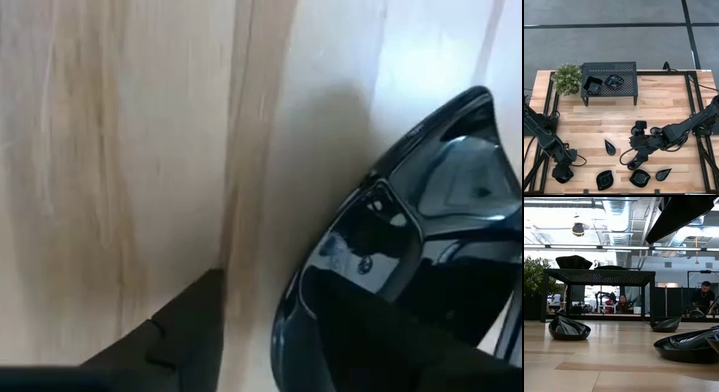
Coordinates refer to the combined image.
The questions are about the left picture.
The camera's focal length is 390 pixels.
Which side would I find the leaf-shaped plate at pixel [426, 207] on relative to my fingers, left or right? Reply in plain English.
From the hand's current position, the leaf-shaped plate at pixel [426, 207] is to the right.
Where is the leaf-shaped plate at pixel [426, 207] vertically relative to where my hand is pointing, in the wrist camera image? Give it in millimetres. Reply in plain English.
In the tool frame, the up-or-down offset from the tool line to the leaf-shaped plate at pixel [426, 207] is 24 millimeters up.
